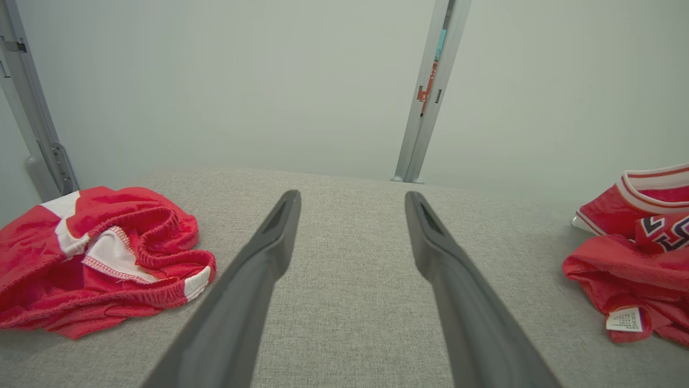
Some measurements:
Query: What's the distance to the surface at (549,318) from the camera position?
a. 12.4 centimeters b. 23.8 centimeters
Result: b
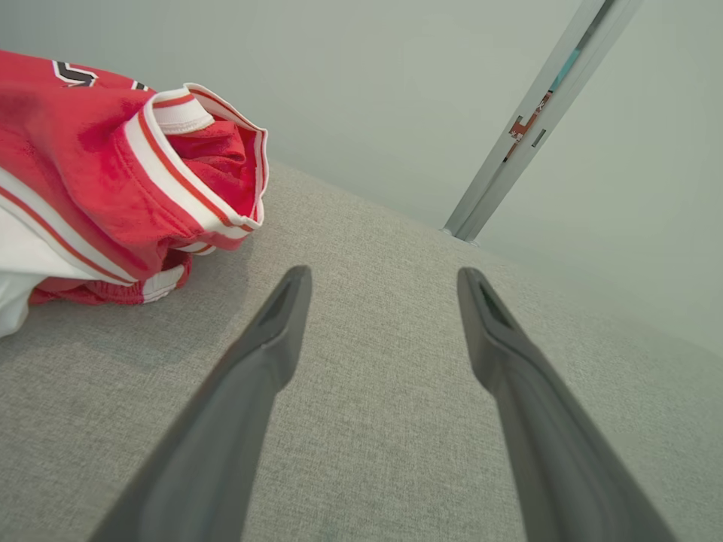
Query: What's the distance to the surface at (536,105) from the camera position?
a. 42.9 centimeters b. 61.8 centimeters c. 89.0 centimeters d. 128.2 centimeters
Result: b
